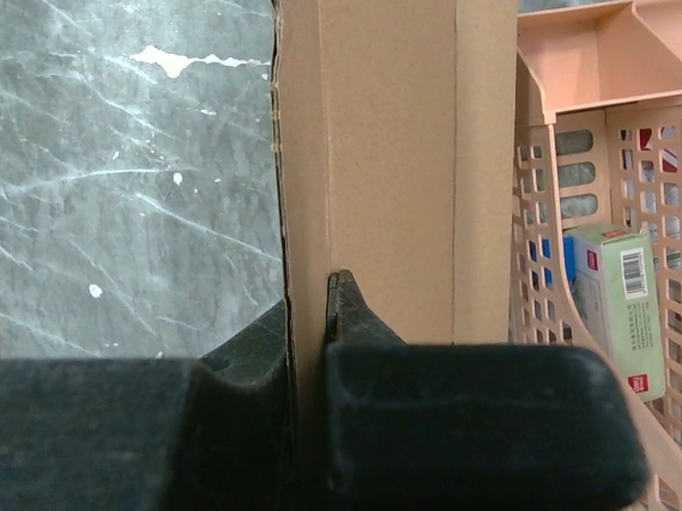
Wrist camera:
Euclidean distance, fingertips → the green-and-white barcoded carton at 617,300?
234 mm.
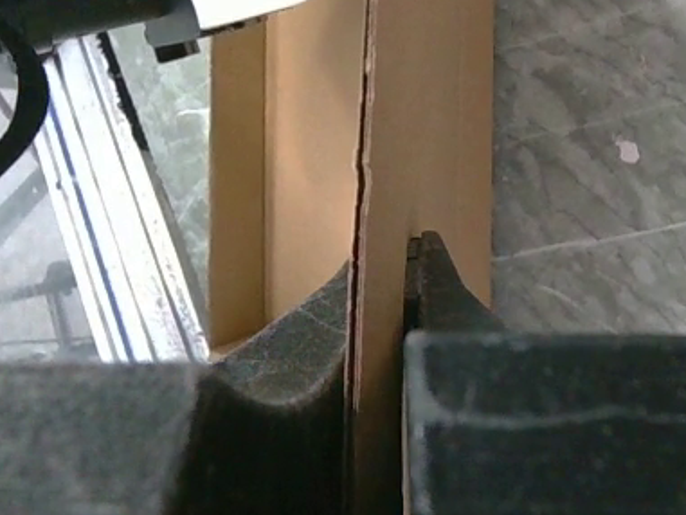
Euclidean distance, fingertips → the box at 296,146?
171 mm.
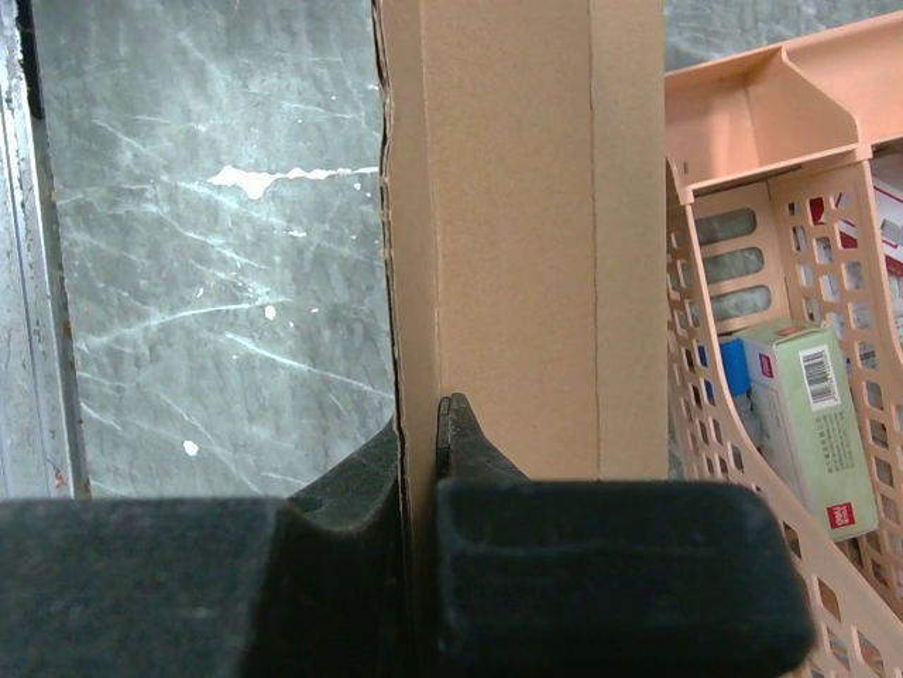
Euclidean distance, fingertips → the box at 522,173?
92 mm.
